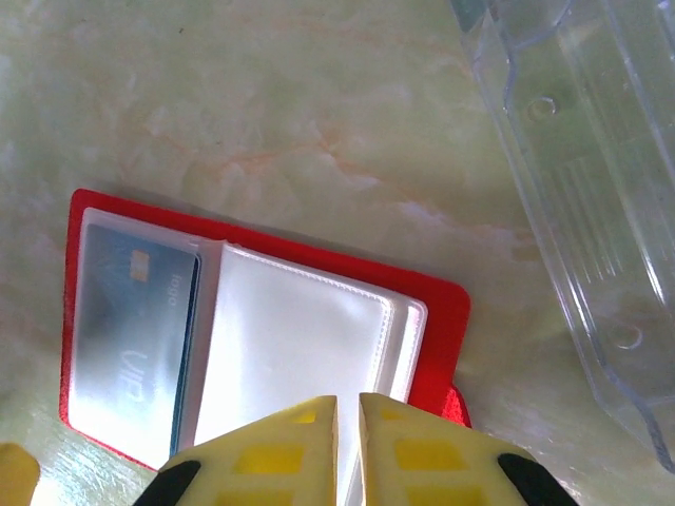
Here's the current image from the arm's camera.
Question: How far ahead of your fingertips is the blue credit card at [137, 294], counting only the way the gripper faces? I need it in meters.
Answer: 0.063

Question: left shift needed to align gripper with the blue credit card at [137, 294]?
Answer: Yes

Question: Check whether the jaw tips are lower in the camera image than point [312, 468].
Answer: No

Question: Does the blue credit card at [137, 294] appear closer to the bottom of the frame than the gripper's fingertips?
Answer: No

